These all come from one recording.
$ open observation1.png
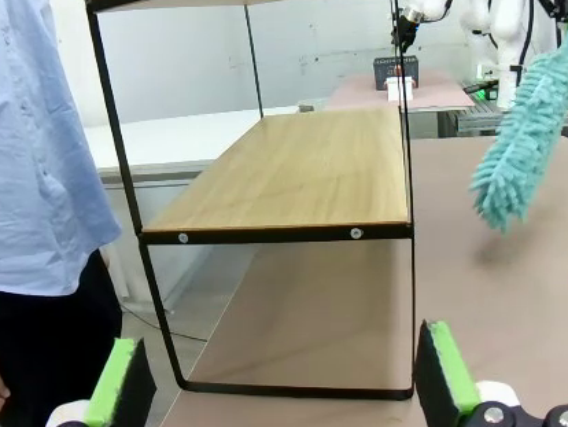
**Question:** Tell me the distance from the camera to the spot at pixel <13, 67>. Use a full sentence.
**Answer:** The spot at pixel <13, 67> sits 56.0 cm from the camera.

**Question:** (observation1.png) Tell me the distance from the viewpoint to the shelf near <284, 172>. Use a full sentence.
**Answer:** The z-distance from the camera to the shelf near <284, 172> is 46.0 cm.

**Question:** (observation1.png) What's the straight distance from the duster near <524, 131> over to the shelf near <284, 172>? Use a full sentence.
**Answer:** distance from the duster near <524, 131> to the shelf near <284, 172> is roughly 31.6 cm

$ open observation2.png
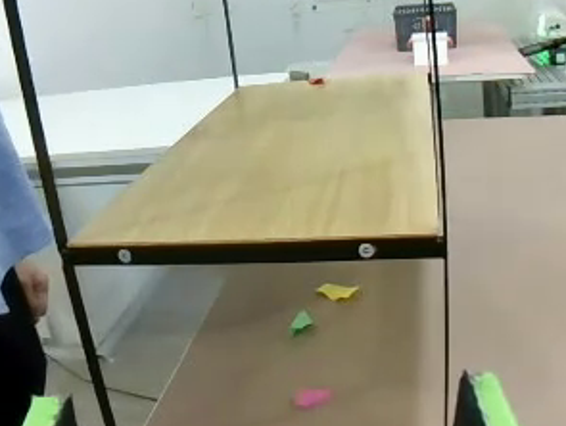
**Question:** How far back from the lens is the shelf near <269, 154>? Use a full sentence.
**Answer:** In this image, the depth of the shelf near <269, 154> is roughly 48.1 cm.

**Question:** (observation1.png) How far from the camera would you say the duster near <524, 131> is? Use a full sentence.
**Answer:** From where the picture was taken, the duster near <524, 131> is about 55.6 cm away.

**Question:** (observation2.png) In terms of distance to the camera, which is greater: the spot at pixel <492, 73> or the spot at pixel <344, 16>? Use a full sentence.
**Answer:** Of the spot at pixel <492, 73> and the spot at pixel <344, 16>, the more distant from the viewpoint is the spot at pixel <344, 16>.

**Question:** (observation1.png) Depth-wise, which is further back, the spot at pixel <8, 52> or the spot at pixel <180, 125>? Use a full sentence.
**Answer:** As for the spot at pixel <8, 52> and the spot at pixel <180, 125>, the farther away is the spot at pixel <180, 125>.

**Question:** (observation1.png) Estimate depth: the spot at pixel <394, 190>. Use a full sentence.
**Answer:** In camera coordinates, the spot at pixel <394, 190> has a depth of 38.1 cm.

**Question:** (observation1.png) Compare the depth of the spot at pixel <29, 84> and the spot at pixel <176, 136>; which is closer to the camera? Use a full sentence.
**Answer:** When the spot at pixel <29, 84> and the spot at pixel <176, 136> are compared by distance to the camera, the closer is the spot at pixel <29, 84>.

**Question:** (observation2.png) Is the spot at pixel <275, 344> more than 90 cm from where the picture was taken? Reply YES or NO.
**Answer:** NO

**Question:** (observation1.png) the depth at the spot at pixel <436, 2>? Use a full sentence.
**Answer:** In camera coordinates, the spot at pixel <436, 2> has a depth of 177.2 cm.

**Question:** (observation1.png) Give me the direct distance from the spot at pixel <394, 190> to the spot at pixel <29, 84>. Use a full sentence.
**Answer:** The direct distance between the spot at pixel <394, 190> and the spot at pixel <29, 84> works out to 50.1 cm.

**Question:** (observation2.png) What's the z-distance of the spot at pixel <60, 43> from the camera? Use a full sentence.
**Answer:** The camera depth at the spot at pixel <60, 43> is 209.0 cm.

